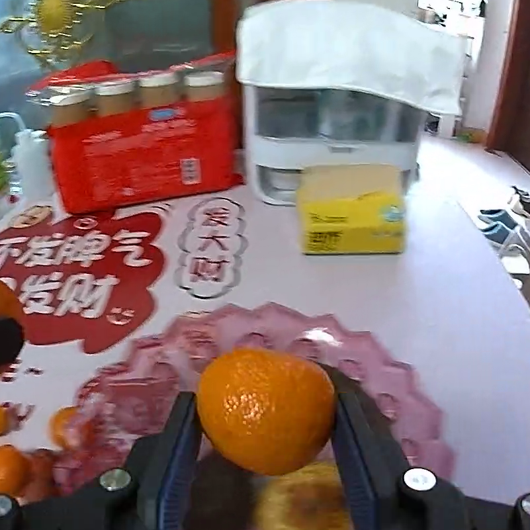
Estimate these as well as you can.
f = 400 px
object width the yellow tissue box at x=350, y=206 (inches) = 5
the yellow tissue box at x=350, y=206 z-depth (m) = 0.49
